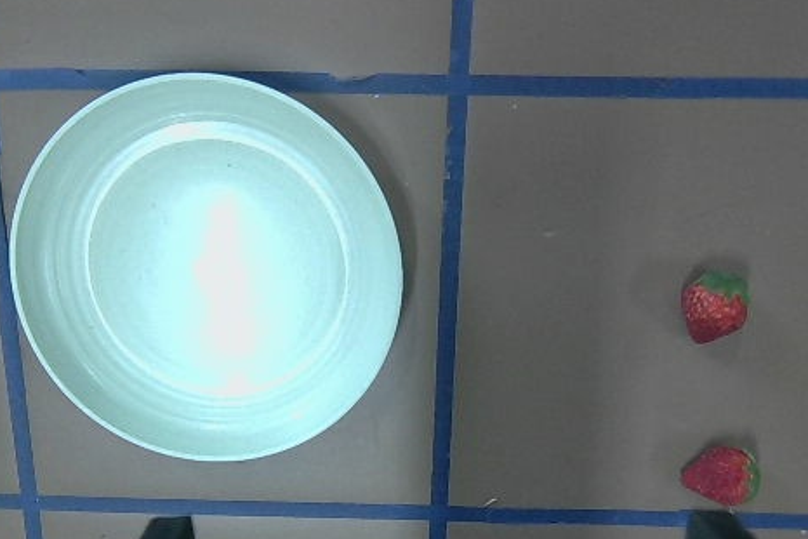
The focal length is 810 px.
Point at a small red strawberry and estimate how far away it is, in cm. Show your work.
Pixel: (716, 301)
Endpoints: (708, 271), (723, 334)
Apparent size = √((723 - 708)² + (334 - 271)²) = 65 px
Physical size ≈ 3.3 cm
Distance from the camera = focal length · physical size / apparent size = 810 · 3.3 / 65 = 41.1 cm
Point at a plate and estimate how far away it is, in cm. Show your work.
Pixel: (205, 256)
Endpoints: (11, 266), (400, 266)
Apparent size = 400 - 11 = 389 px
Physical size ≈ 19.6 cm
Distance from the camera = focal length · physical size / apparent size = 810 · 19.6 / 389 = 40.8 cm
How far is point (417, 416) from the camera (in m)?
0.453
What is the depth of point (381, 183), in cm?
41.5
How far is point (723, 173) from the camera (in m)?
0.410
